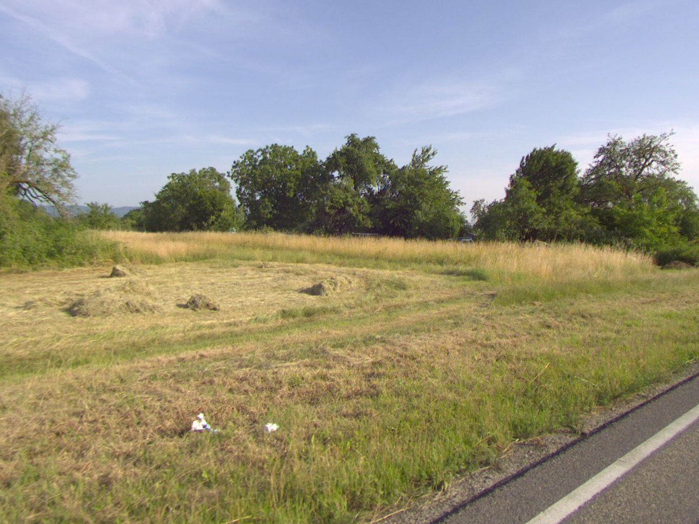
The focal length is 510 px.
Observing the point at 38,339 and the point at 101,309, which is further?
the point at 101,309

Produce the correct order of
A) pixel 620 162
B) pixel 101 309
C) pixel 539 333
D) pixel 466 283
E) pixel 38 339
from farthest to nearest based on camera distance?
pixel 620 162, pixel 466 283, pixel 101 309, pixel 539 333, pixel 38 339

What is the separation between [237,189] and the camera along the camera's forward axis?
64830 millimetres

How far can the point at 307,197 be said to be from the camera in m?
63.5

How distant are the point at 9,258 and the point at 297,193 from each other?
49.8 metres

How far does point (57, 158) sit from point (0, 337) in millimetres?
17561

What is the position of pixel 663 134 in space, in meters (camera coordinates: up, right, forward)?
(10.89, 27.67, 46.16)

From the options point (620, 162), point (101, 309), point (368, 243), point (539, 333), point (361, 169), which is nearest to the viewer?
point (539, 333)

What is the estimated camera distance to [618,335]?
8.50 m

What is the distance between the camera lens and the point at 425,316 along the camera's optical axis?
37.9ft

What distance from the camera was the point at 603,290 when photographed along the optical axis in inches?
656

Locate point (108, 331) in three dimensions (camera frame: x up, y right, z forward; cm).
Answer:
(-121, -440, 919)

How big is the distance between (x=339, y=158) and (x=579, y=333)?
5091cm

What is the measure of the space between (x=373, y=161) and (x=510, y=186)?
23255 millimetres

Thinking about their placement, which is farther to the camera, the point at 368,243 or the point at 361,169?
the point at 361,169

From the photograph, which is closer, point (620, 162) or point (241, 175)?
point (620, 162)

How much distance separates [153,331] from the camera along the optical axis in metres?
9.56

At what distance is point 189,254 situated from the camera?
1004 inches

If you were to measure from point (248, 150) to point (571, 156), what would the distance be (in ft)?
129

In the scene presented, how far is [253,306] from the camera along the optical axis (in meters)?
12.9

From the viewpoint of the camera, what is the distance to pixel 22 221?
21001 millimetres

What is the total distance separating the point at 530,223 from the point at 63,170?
30881mm

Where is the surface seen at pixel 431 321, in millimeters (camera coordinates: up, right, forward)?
(-1100, 1555, 9941)
